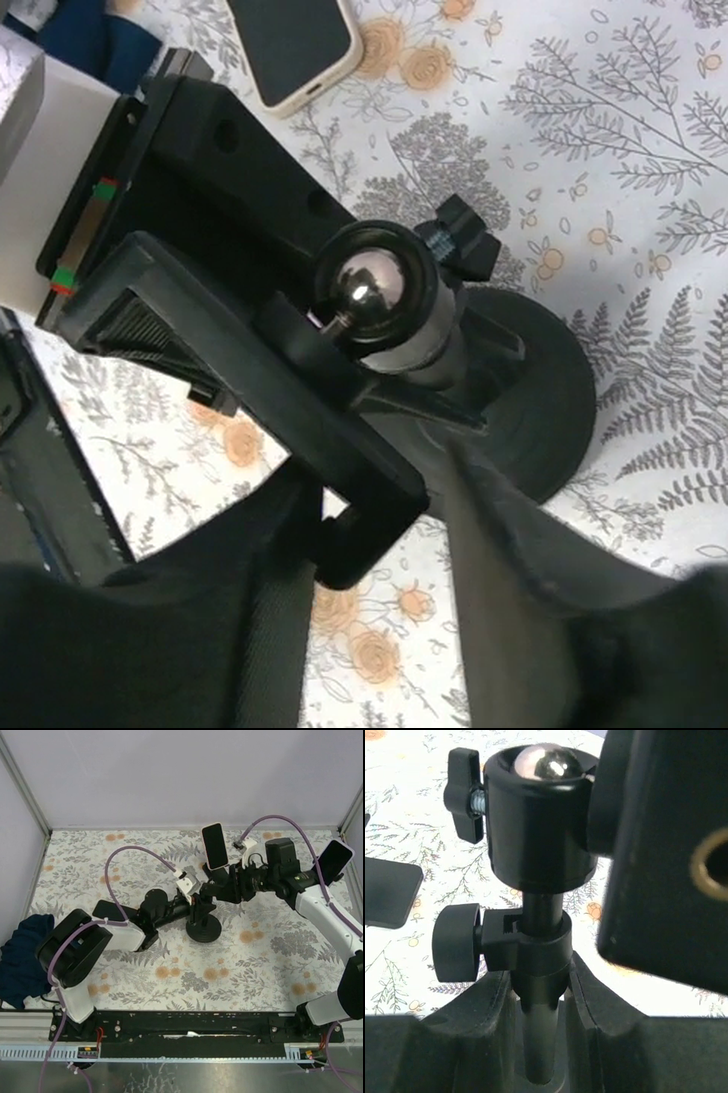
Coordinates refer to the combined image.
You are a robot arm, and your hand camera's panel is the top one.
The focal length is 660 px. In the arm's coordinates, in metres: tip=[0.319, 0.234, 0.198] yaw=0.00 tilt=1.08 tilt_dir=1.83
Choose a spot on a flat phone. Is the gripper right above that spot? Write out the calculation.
Flat phone: pixel (295, 34)
Where the gripper would land: (544, 458)
Error right in the picture ~ -0.152 m
Error up in the picture ~ 0.268 m
Picture right, in the arm's axes = (cos(yaw), sin(yaw)) = (cos(0.00), sin(0.00)) = (1.000, 0.000)
Picture up, in the arm's axes = (-sin(yaw), cos(yaw)) = (0.000, 1.000)
Move = error right * picture right + error up * picture up = -0.152 * (1.000, 0.000) + 0.268 * (0.000, 1.000) = (-0.152, 0.268) m
New position = tip + move = (0.319, 0.234) + (-0.152, 0.268) = (0.167, 0.502) m
Length of the move = sqrt((-0.152)**2 + 0.268**2) = 0.308 m
Lined up (within 0.02 m)? 0.308 >= 0.02, so no
